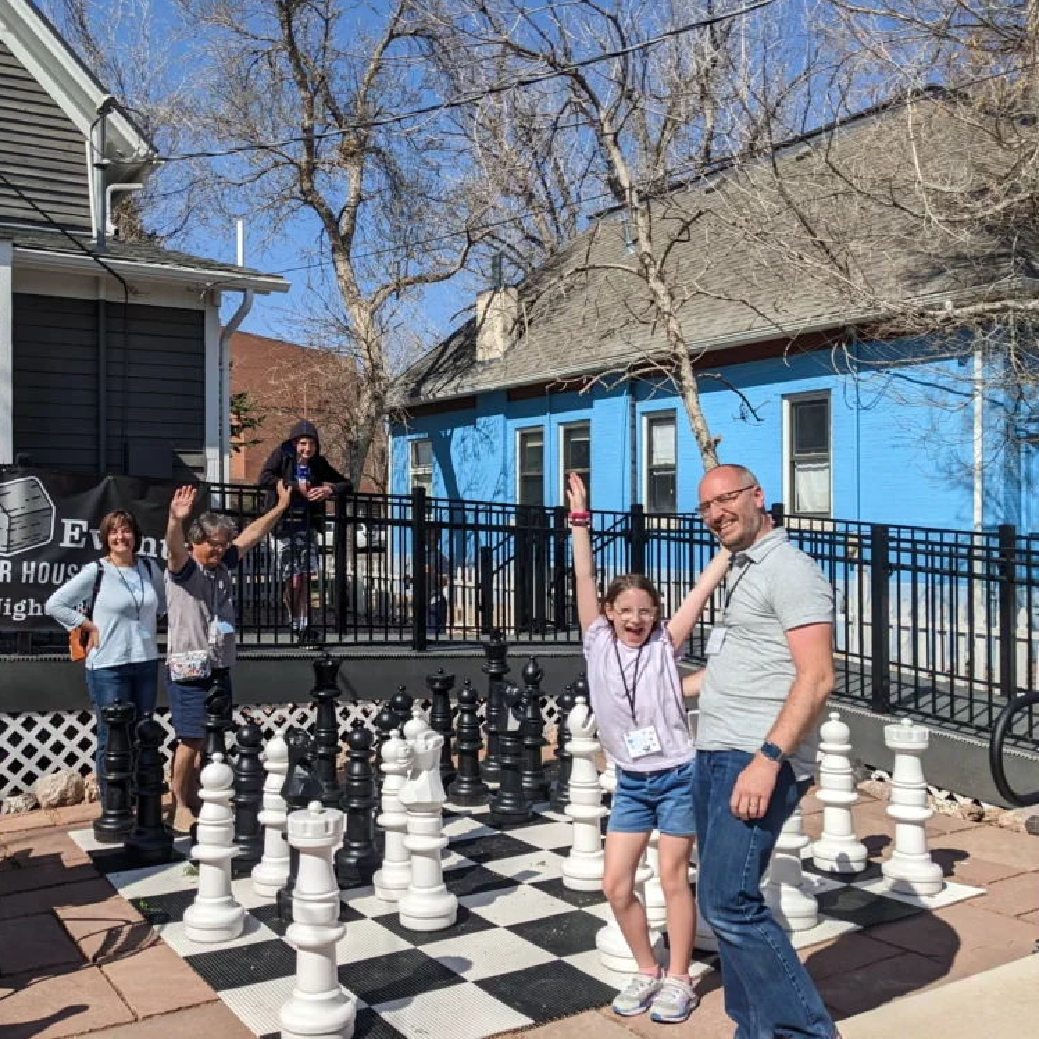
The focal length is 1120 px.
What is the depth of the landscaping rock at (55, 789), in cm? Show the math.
Edge pixels: (31, 789), (84, 789)
True size ≈ 35.4 cm
Size in the image = 84 - 31 = 53 px
Depth = focal length × true size / size in the image = 1120 × 35.4 / 53 = 748.1 cm
